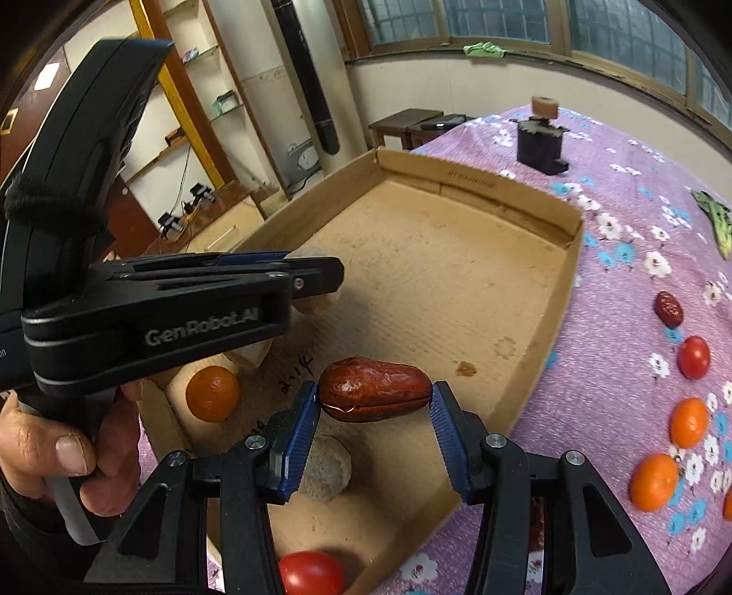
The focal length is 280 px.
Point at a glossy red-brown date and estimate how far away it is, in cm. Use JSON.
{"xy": [375, 389], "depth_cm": 10.8}
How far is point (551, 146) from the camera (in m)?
0.222
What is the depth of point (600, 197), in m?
0.205
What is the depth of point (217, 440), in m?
0.147
